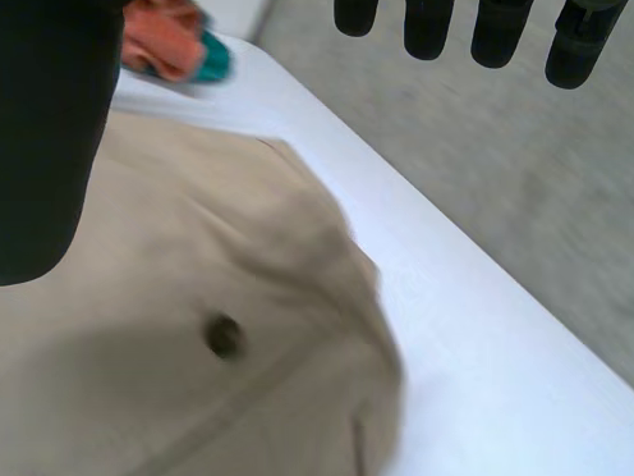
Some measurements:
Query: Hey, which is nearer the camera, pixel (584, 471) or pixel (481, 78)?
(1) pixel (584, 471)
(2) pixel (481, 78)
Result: (1)
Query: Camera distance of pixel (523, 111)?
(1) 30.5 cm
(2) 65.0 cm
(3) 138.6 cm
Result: (2)
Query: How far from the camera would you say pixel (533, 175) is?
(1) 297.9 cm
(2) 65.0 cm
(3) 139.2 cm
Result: (2)
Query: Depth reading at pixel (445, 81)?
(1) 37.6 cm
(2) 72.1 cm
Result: (2)
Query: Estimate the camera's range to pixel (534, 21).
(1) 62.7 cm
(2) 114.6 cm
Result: (1)
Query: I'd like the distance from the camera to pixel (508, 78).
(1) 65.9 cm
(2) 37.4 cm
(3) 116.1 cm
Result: (1)
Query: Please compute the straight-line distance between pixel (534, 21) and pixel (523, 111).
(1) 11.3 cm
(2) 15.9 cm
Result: (1)
